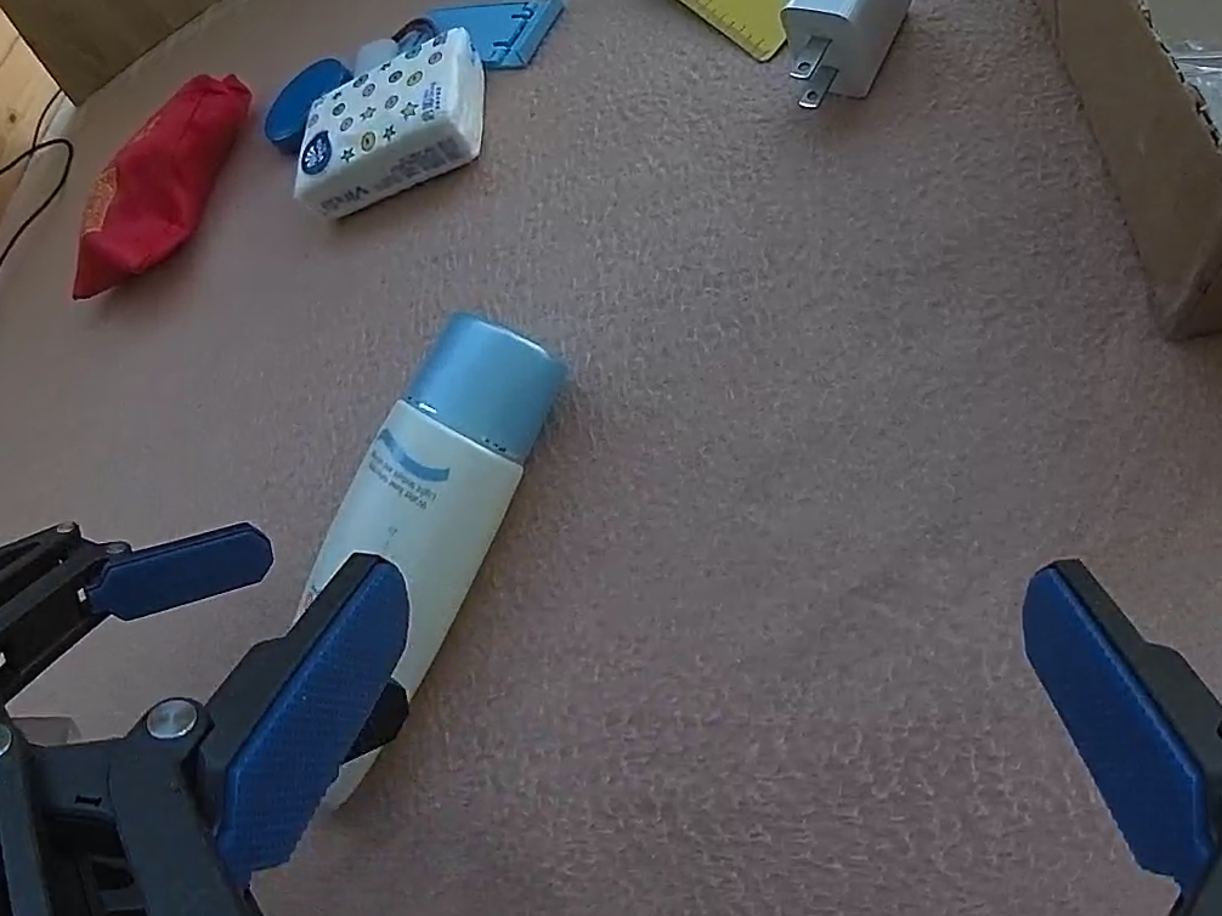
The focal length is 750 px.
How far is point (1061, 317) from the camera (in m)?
0.176
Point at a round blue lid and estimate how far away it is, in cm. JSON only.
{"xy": [488, 384], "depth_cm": 18.3}
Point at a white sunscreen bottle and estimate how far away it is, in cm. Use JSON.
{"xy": [428, 499], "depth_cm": 17.3}
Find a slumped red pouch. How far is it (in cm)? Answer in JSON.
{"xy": [145, 203], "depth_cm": 27.8}
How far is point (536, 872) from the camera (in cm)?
15.2
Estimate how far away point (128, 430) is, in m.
0.266
